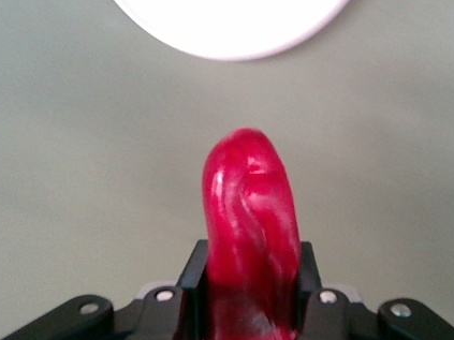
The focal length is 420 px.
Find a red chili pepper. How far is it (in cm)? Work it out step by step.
Location: (253, 242)
Edge pixels: (208, 253), (300, 251)
Size in the image = √((300 - 208)² + (253 - 251)²) = 92 px
Physical size ≈ 2.8 cm
Distance = focal length · physical size / size in the image = 420 · 2.8 / 92 = 12.8 cm
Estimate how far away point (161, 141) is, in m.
0.34
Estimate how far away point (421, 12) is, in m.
0.28
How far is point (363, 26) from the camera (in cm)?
29.1
